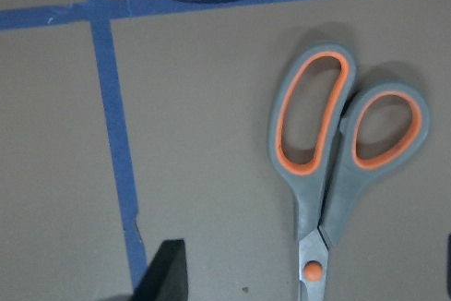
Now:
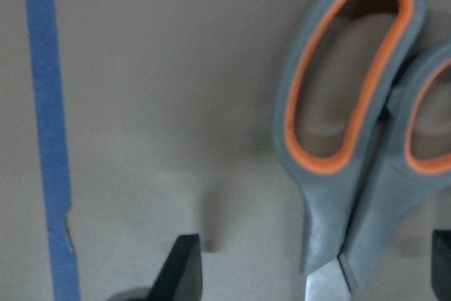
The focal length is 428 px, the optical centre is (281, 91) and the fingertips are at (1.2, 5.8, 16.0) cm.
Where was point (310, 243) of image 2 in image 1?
[299, 220]
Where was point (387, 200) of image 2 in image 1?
[345, 188]
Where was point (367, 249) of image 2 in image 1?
[336, 220]
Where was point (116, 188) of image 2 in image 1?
[168, 197]
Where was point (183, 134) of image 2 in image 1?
[210, 158]
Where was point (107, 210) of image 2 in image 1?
[163, 212]
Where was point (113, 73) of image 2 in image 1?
[161, 123]
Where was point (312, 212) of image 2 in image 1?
[298, 200]
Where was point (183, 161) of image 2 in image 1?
[211, 176]
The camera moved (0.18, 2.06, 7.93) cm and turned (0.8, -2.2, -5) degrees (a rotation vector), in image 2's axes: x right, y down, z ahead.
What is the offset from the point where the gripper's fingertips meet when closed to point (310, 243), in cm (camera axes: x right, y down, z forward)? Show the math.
Same point in image 1: (299, 220)
Lens distortion: small
Without the rotation = (299, 220) rotated by (-0.8, 2.2, 5) degrees = (304, 229)
Disparity in y = 229 − 243 = -14 px
Pixels from centre = 229 − 91 = 138 px
Depth = (focal length × move down − pixels from centre × move ahead) / disparity = (428 × 2.06 − 138 × 7.93) / (-14) = (881.68 − 1094.34) / (-14) = -212.66 / (-14) = 15.2 cm
Right of the camera = (x − centre x) × depth / focal length = (310 − 281) × 15.2 / 428 = 1.0 cm
Down from the camera = (y − centre y) × depth / focal length = (243 − 91) × 15.2 / 428 = 5.4 cm
Offset = (right, down, depth) − fingertips = (1.0, 5.4, 15.2) − (1.2, 5.8, 16.0) = (-0.2, -0.4, -0.8) cm
Between the fingers? yes
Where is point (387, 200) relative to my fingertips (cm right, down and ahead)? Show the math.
Same point in image 1: (345, 188)
Lens distortion: small
Without the rotation = (345, 188) rotated by (-0.8, 2.2, 5) degrees = (353, 201)
Disparity in x = 353 − 387 = -34 px
Pixels from centre = 353 − 281 = 72 px
Depth = (focal length × move right − pixels from centre × move ahead) / disparity = (428 × 0.18 − 72 × 7.93) / (-34) = (77.04 − 570.96) / (-34) = -493.92 / (-34) = 14.5 cm
Right of the camera = (x − centre x) × depth / focal length = (387 − 281) × 14.5 / 428 = 3.6 cm
Down from the camera = (y − centre y) × depth / focal length = (200 − 91) × 14.5 / 428 = 3.7 cm
Offset = (right, down, depth) − fingertips = (3.6, 3.7, 14.5) − (1.2, 5.8, 16.0) = (2.4, -2.1, -1.5) cm
Between the fingers? no
